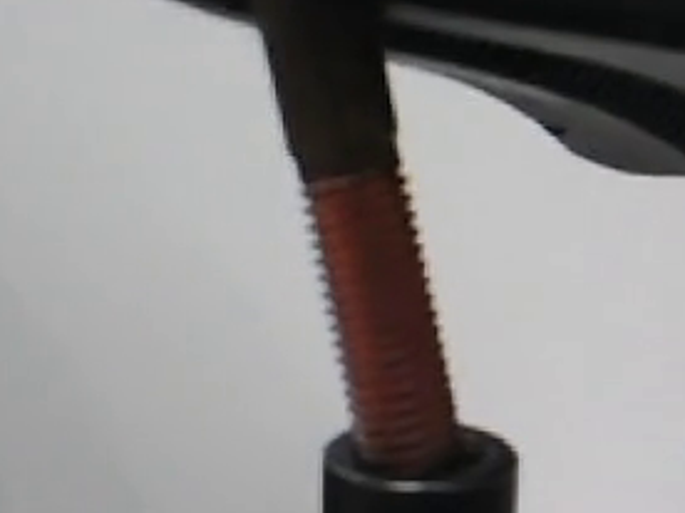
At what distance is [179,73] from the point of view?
99.6cm

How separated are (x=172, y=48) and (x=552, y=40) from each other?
3.023ft

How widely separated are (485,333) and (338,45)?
75.0cm

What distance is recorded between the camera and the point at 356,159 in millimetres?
97

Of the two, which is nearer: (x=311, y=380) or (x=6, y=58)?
(x=311, y=380)

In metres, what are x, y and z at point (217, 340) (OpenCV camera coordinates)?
(-0.103, 0.070, 1.013)

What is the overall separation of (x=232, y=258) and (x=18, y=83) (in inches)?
11.59

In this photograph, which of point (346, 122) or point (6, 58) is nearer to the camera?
point (346, 122)

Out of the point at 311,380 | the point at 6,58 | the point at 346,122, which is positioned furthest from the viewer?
the point at 6,58

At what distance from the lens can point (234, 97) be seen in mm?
961

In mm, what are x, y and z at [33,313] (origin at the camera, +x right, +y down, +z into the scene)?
(-291, 54, 1169)

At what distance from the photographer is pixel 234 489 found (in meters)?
1.025

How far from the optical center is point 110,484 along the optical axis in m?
1.133

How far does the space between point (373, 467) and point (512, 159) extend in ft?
2.353

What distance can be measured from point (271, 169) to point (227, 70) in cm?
8.6

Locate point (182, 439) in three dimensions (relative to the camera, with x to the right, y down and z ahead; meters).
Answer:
(-0.138, 0.159, 1.058)

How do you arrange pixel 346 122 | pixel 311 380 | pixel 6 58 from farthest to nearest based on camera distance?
pixel 6 58 → pixel 311 380 → pixel 346 122

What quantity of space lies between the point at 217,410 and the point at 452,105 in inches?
13.86

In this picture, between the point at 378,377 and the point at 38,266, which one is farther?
the point at 38,266

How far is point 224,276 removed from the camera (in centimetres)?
99.6

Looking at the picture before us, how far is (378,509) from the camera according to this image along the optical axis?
0.322ft

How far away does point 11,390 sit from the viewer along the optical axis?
121.1 centimetres

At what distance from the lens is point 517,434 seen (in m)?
0.833
